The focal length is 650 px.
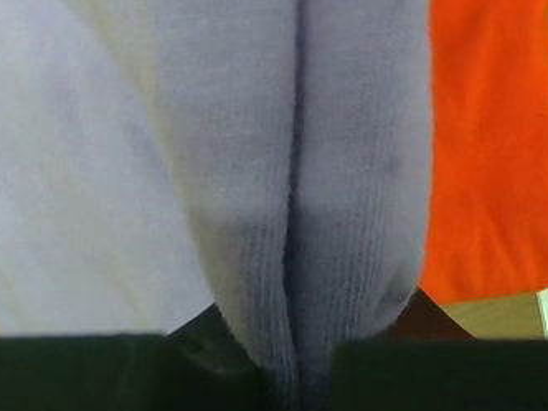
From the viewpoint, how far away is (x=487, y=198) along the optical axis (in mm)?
272

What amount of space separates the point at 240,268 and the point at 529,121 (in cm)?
22.9

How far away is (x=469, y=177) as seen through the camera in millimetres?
270

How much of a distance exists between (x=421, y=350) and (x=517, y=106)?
0.868ft

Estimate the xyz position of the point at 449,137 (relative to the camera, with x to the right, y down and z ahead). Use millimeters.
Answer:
(75, -28, 267)

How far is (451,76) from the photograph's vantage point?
10.44 inches

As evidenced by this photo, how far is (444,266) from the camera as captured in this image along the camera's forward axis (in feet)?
0.89

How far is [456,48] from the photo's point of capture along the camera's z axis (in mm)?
265

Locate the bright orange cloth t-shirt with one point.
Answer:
[497, 66]

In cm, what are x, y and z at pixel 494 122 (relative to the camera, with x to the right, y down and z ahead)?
(9.6, -3.6, 27.1)

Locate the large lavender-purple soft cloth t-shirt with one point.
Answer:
(160, 66)

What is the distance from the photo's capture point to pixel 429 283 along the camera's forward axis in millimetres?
270

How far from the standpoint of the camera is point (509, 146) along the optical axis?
0.897ft

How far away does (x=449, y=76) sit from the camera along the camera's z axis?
0.870 ft

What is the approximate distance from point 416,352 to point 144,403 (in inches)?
0.57

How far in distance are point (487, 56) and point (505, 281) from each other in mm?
98
